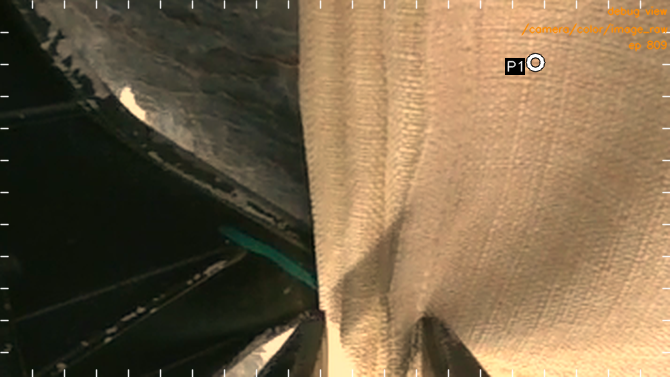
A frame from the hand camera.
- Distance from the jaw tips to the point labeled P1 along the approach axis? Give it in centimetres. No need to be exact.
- Approx. 2 cm
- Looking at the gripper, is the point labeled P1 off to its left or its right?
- Right
